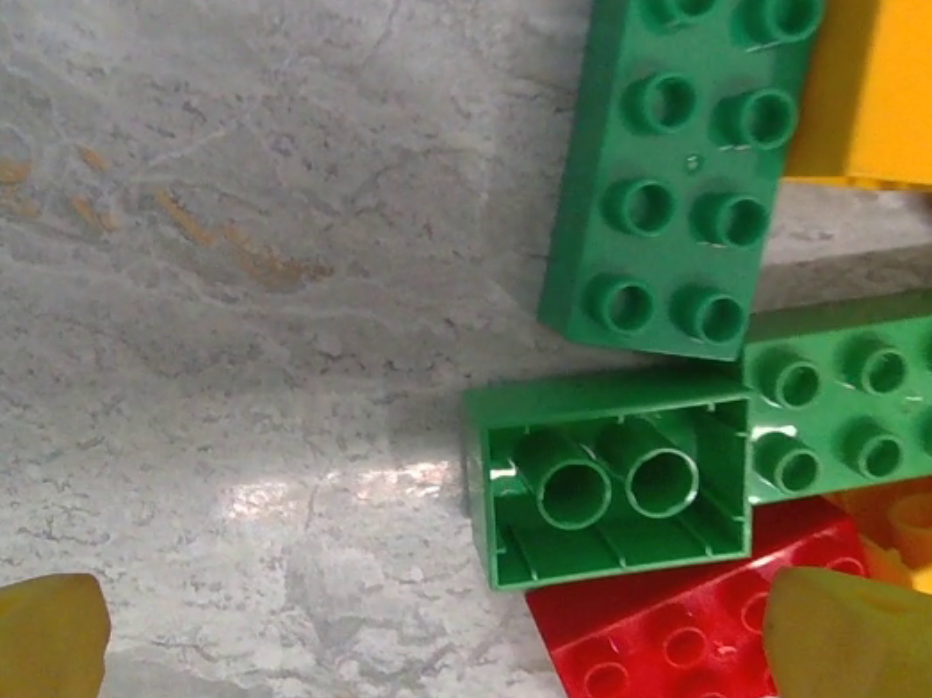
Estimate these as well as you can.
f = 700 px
In the image, the sideways direction away from the red brick at pixel column 672, row 657 for the gripper is left.
Measured along the camera's axes, the move that sends the red brick at pixel column 672, row 657 to where the upturned green brick at pixel column 619, row 479 is comes to 12 millimeters left, 35 millimeters up and 7 millimeters back.
